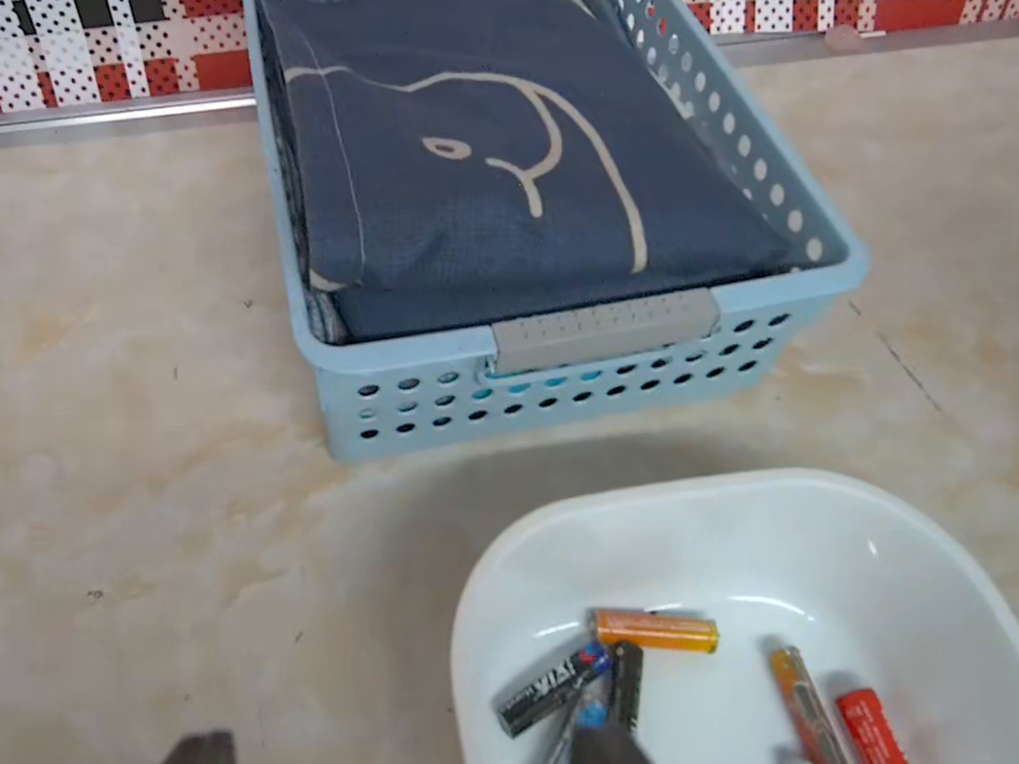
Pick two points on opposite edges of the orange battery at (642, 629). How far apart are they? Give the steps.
Real span ~ 4.4 cm
Edges: (593, 625), (719, 637)
Span in the image = sqrt((719 - 593)**2 + (637 - 625)**2) = 127 px
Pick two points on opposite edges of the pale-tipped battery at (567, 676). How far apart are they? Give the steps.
Real span ~ 4.5 cm
Edges: (501, 726), (607, 647)
Span in the image = sqrt((607 - 501)**2 + (726 - 647)**2) = 132 px
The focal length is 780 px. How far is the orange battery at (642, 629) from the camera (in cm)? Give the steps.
Distance from the camera = focal length * real span / span in the image = 780 * 4.4 / 127 = 27.0 cm
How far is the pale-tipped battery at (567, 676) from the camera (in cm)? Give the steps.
Distance from the camera = focal length * real span / span in the image = 780 * 4.5 / 132 = 26.6 cm
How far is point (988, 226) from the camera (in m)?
0.420
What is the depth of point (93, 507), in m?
0.313
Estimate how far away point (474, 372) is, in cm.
28.2
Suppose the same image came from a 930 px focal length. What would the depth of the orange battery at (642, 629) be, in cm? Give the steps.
Distance from the camera = focal length * real span / span in the image = 930 * 4.4 / 127 = 32.2 cm
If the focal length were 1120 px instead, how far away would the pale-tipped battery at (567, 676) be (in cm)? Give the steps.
Distance from the camera = focal length * real span / span in the image = 1120 * 4.5 / 132 = 38.2 cm
